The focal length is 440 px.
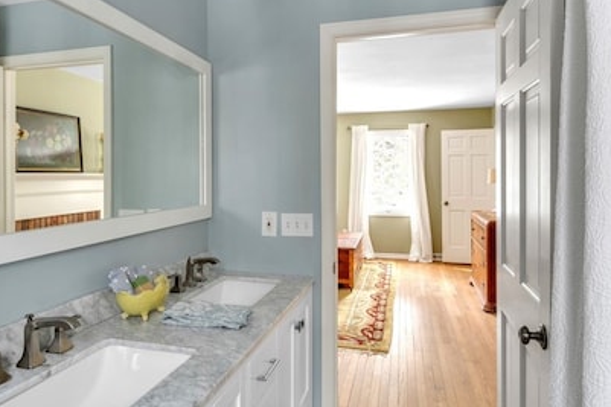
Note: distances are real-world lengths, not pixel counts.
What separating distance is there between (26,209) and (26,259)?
0.45 feet

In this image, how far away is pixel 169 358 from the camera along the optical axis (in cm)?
126

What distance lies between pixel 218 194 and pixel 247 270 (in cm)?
41

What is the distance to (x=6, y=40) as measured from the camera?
1112mm

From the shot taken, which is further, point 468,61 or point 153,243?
point 468,61

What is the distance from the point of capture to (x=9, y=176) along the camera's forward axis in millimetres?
1140

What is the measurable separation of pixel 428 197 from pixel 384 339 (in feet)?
12.4

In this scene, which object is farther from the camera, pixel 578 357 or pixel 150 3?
pixel 150 3

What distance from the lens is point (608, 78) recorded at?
3.28 feet

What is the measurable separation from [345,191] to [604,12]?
6392mm

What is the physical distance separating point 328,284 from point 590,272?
130 cm

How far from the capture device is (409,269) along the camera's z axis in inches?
258

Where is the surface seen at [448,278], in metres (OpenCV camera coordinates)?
(1.87, 0.96, 6.02)

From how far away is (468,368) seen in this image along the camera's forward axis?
3274mm

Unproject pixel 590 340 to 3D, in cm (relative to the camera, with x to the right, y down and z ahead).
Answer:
(62, 30, 102)

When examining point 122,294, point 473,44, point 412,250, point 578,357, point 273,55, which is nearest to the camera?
point 578,357

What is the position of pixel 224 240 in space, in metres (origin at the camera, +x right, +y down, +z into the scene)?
(-0.42, 0.18, 2.26)

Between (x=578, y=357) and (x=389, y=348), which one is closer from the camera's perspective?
(x=578, y=357)

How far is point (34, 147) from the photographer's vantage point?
1.21 metres

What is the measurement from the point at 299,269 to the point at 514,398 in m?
1.01

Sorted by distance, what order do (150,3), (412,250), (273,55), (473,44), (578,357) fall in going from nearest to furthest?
(578,357)
(150,3)
(273,55)
(473,44)
(412,250)

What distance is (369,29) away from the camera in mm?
2007

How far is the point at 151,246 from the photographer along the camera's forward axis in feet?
5.86
